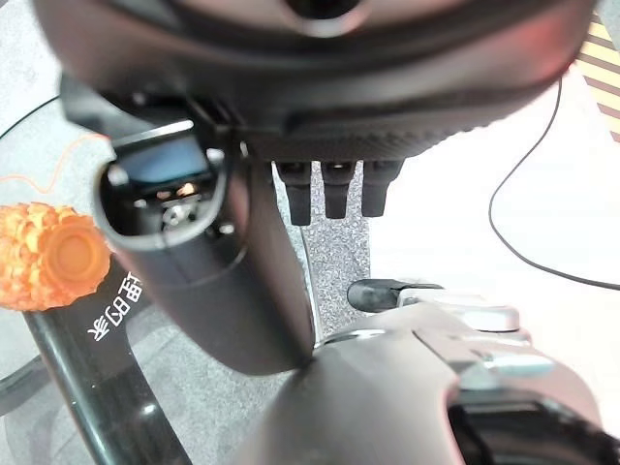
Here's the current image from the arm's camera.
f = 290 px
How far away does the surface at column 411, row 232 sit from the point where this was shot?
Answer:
Looks like 572mm.
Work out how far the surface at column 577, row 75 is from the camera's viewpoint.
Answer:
Roughly 533mm from the viewpoint.
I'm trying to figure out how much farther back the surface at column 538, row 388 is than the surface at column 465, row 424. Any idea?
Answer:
27mm.
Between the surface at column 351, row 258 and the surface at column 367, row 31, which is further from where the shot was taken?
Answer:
The surface at column 351, row 258 is farther.
